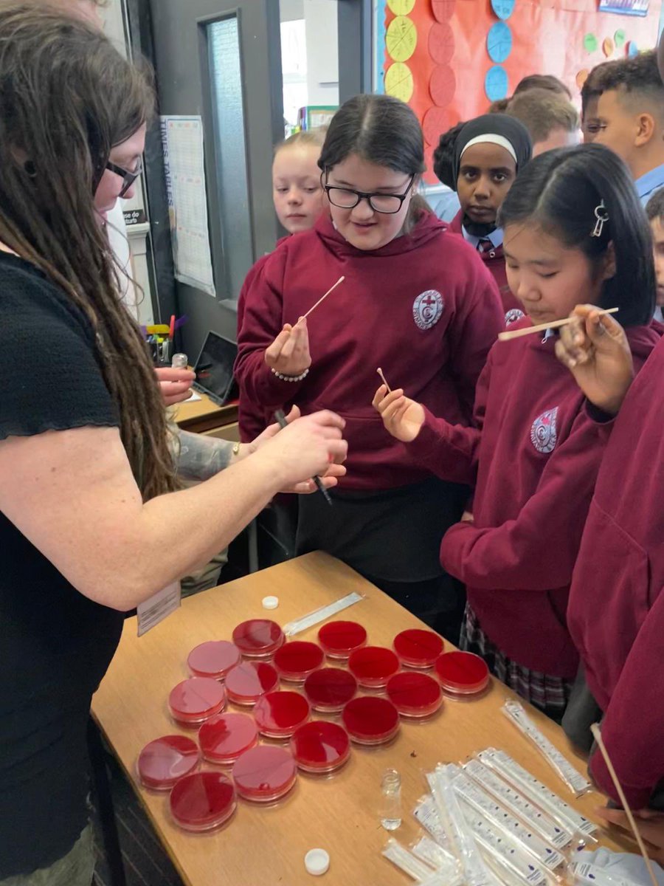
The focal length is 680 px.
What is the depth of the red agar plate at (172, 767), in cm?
99.4
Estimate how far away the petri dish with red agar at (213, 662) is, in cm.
118.2
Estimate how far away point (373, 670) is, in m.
1.158
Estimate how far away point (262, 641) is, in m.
1.225
